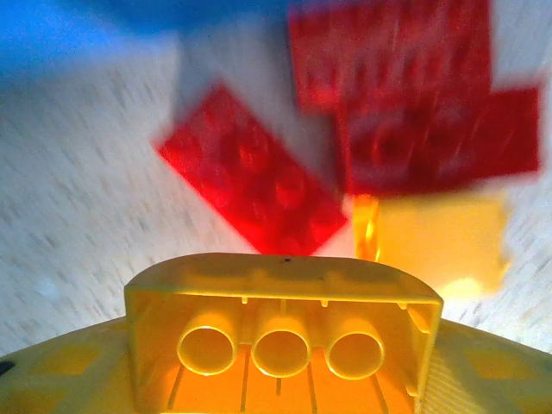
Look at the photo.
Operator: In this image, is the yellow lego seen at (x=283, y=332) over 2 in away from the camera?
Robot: Yes
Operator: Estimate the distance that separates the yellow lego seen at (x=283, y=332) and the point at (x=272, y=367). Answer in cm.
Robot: They're about 0.7 cm apart.
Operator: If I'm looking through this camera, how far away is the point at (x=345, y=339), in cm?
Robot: I'd say 7.0 cm.
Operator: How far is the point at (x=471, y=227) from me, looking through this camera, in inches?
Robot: The point at (x=471, y=227) sits about 4.0 in away.
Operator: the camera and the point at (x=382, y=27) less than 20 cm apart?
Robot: Yes
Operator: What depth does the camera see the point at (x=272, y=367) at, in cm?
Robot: Estimated at 6.7 cm.
